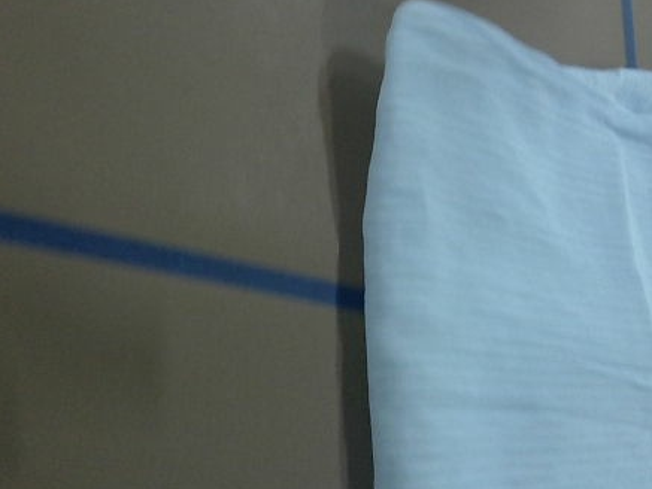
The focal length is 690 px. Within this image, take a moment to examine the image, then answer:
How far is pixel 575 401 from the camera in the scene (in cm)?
31.7

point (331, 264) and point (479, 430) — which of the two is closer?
point (331, 264)

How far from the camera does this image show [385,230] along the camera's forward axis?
27.1cm

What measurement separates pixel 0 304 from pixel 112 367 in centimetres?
3.7

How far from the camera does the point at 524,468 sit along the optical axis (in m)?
0.29

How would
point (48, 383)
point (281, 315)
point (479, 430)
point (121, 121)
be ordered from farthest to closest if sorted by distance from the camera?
point (479, 430) > point (281, 315) > point (121, 121) > point (48, 383)

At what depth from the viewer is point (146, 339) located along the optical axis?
0.22 metres

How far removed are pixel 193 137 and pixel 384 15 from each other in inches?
4.24

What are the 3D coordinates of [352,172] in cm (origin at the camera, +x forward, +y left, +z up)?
(27.1, -1.1, 2.8)

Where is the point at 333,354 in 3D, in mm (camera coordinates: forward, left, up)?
(257, -3, -40)

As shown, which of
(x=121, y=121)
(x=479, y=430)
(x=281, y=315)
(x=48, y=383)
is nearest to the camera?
(x=48, y=383)

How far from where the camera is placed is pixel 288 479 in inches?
9.50

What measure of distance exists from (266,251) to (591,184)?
195 mm

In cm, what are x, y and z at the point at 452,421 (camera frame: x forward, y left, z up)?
(27.4, -5.0, -7.0)

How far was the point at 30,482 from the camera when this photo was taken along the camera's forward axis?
0.645 ft

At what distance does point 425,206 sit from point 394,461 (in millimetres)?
101

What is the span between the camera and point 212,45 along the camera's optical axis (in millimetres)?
244

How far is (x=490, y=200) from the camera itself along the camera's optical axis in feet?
1.01

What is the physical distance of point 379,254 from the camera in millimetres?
268

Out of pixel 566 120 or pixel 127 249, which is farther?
pixel 566 120

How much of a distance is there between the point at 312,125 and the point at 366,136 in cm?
2.6
